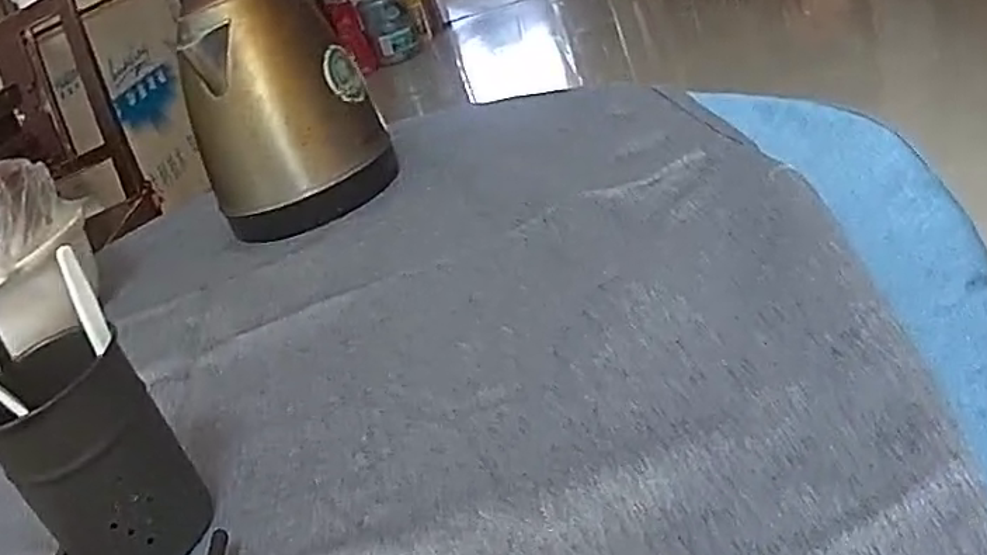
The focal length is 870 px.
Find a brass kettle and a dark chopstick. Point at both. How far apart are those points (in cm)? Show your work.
Brass kettle: at (296, 148), depth ≈ 64.4 cm
Dark chopstick: at (219, 541), depth ≈ 35.5 cm
Difference across the image ≈ 23.7 cm
Depth difference = 64.4 - 35.5 = 28.9 cm
Distance = sqrt(difference across the image^2 + depth difference^2) = sqrt(23.7^2 + 28.9^2) = 37.4 cm
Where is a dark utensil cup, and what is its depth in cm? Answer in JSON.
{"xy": [94, 460], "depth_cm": 33.6}
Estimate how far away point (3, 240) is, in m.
0.607
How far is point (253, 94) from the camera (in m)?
0.625
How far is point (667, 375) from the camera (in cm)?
36.1
